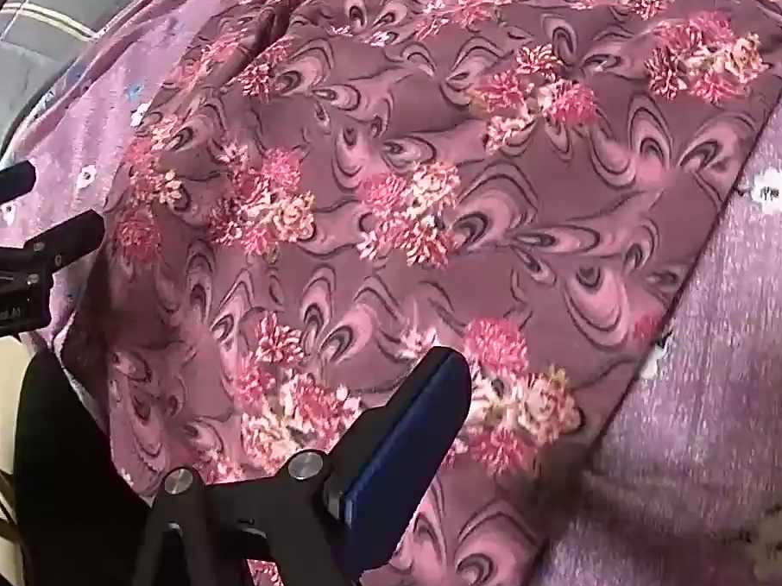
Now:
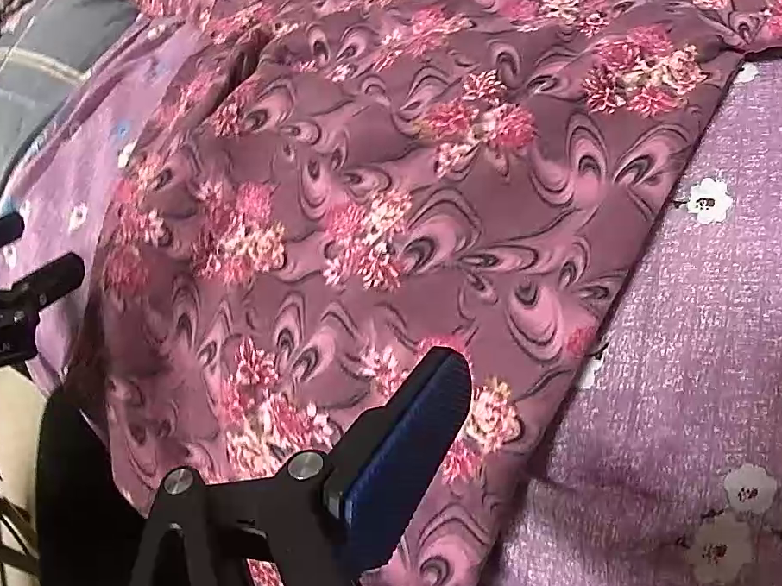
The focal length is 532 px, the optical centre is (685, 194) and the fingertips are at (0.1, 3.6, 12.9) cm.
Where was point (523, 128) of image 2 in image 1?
[585, 105]
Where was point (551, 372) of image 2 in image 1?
[616, 360]
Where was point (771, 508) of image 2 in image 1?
out of view
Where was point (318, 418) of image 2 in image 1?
[350, 402]
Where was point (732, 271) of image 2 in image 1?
out of view
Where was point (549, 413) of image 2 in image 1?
[611, 403]
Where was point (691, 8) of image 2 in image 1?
out of view
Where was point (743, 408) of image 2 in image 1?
out of view
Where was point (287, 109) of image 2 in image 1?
[323, 72]
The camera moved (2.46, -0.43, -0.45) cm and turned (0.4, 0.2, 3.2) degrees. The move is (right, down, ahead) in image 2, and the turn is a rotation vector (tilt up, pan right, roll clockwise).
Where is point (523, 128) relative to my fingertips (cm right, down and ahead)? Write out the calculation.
Same point in image 1: (585, 105)
Lens distortion: too large to triangulate
Depth by eye ≈ 22.8 cm
Right of the camera ≈ -7.2 cm
Down from the camera ≈ -3.0 cm
Offset = (right, down, depth) − fingertips = (-7.2, -3.0, 22.8) − (0.1, 3.6, 12.9) = (-7.3, -6.6, 9.9) cm
Between the fingers? no
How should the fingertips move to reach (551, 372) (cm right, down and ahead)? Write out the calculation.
Same point in image 1: (616, 360)
Lens distortion: too large to triangulate
Depth by eye ≈ 17.0 cm
Right of the camera ≈ -4.5 cm
Down from the camera ≈ 6.0 cm
Offset = (right, down, depth) − fingertips = (-4.5, 6.0, 17.0) − (0.1, 3.6, 12.9) = (-4.6, 2.4, 4.1) cm
Between the fingers? no
